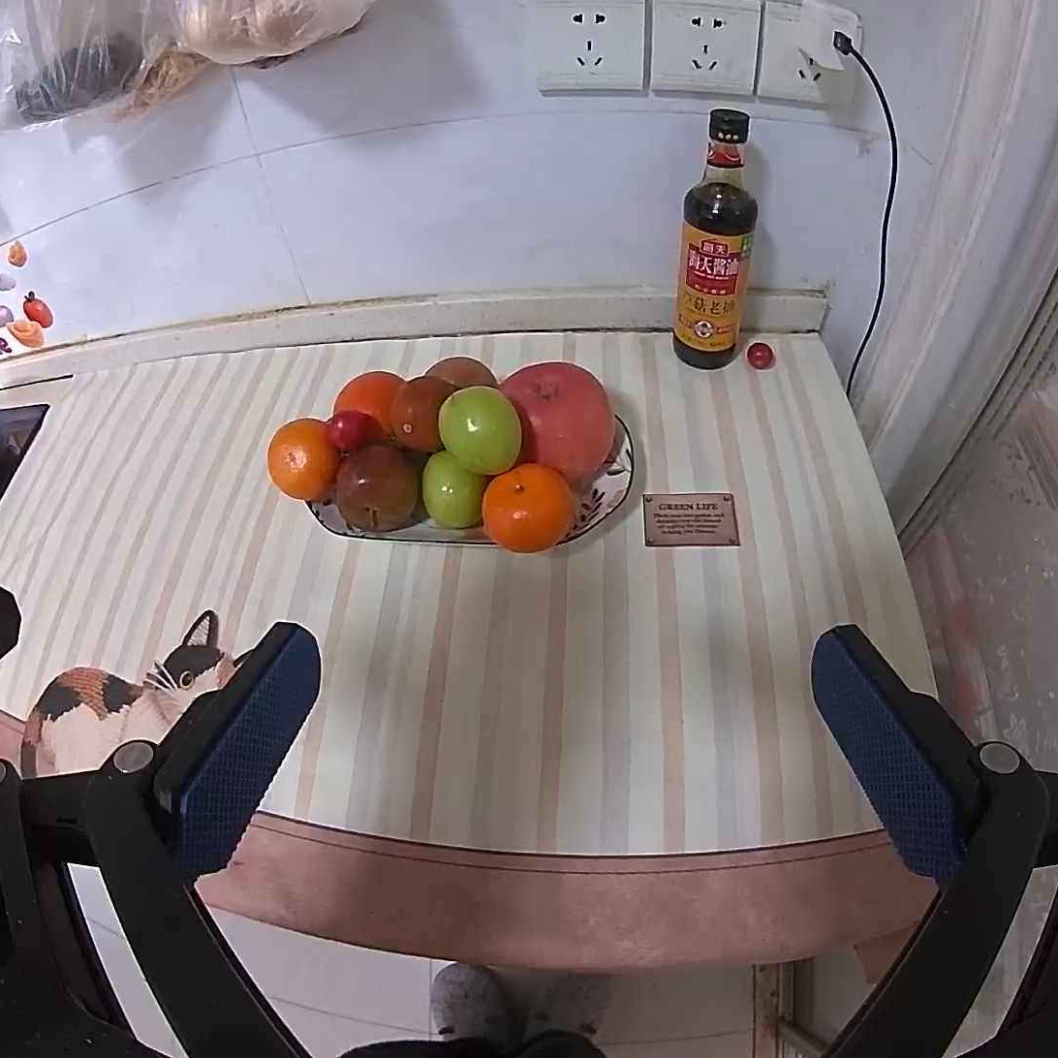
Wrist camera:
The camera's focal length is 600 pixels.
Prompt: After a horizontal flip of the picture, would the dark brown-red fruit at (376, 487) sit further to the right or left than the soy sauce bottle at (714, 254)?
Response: right

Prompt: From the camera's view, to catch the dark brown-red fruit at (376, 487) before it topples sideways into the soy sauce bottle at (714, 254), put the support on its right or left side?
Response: right

